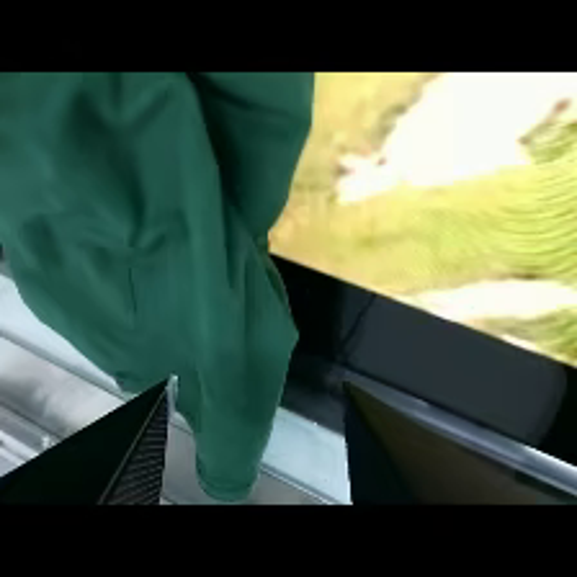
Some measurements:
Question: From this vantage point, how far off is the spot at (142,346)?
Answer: About 12.5 in.

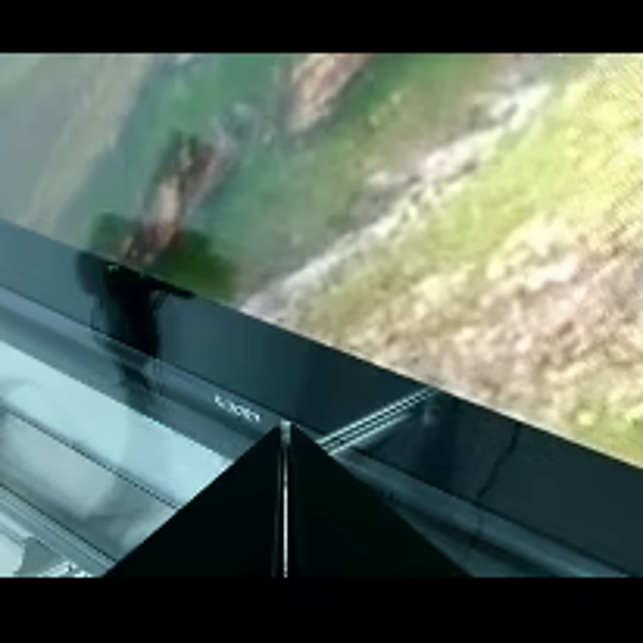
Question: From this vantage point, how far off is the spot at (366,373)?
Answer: About 13.8 in.

